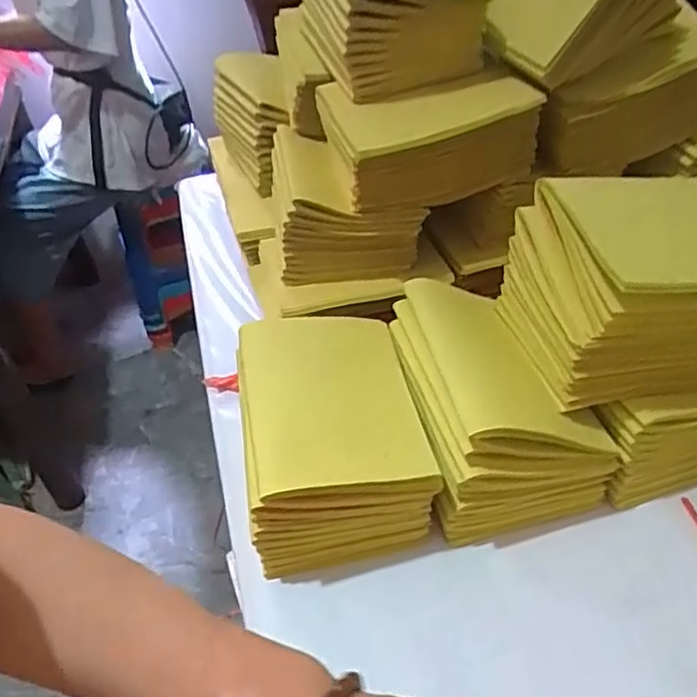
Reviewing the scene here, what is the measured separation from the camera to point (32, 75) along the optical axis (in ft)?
5.498

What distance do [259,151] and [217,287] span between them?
15.2 centimetres

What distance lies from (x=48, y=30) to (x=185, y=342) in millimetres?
1023

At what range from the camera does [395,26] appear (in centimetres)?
49.9

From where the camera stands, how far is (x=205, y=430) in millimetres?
1777

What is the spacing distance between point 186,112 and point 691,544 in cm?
172.9

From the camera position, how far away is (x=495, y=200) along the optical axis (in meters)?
0.567

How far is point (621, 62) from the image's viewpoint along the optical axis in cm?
51.3

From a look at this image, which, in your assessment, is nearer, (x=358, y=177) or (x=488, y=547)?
(x=488, y=547)

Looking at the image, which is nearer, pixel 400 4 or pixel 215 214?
pixel 400 4

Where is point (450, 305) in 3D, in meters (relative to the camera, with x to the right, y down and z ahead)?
(0.081, -0.034, 0.515)

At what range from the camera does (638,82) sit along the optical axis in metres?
0.523

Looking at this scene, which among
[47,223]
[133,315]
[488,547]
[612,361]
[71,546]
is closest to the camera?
[71,546]

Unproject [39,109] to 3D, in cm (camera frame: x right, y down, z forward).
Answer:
(-83.9, -64.8, 176.9)

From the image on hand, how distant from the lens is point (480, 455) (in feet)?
1.333

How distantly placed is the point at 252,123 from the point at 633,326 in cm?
45.6

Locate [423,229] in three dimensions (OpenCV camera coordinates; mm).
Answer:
(66, -105, 574)

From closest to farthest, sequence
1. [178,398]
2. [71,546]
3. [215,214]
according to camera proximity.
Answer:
[71,546] < [215,214] < [178,398]

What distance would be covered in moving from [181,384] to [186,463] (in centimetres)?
31.5

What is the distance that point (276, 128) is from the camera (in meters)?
0.667

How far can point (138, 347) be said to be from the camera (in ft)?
7.138

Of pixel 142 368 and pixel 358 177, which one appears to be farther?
pixel 142 368

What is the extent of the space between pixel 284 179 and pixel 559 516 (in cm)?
43.9
